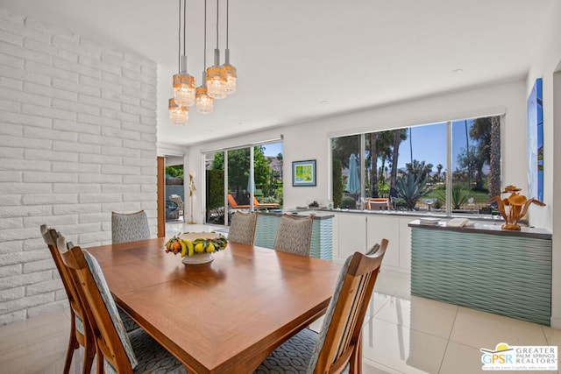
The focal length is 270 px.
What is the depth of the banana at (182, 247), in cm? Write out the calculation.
Edges: (180, 239), (183, 256)
True span: about 11.0 cm
Apparent span = sqrt((183 - 180)^2 + (256 - 239)^2) = 17 px
Depth = focal length * true span / apparent span = 270 * 11.0 / 17 = 174.7 cm
